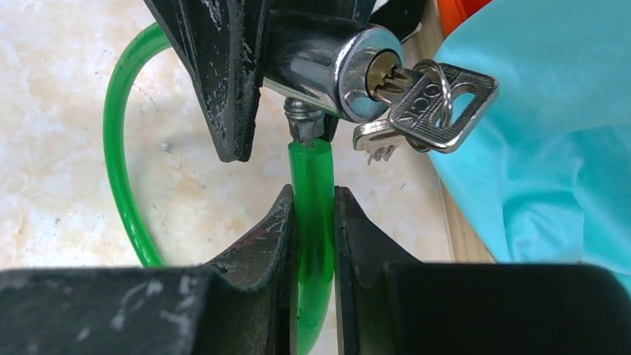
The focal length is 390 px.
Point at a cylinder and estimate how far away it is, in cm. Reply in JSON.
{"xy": [322, 50], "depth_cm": 8.0}
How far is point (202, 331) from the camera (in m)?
0.036
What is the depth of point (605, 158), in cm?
32.7
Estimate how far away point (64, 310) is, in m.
0.032
